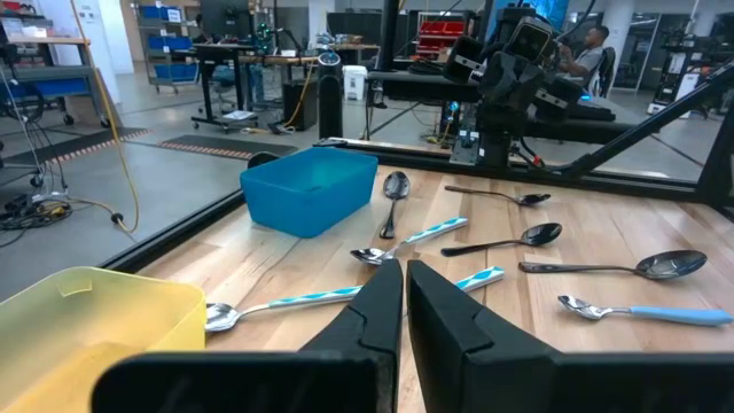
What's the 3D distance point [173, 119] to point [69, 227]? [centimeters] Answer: 283.9
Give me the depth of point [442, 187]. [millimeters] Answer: 654
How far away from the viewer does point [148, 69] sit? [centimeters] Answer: 538.8
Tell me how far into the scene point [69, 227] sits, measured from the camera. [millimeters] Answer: 2208
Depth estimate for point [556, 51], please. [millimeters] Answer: 552
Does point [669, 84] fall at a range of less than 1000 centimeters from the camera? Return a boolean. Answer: True
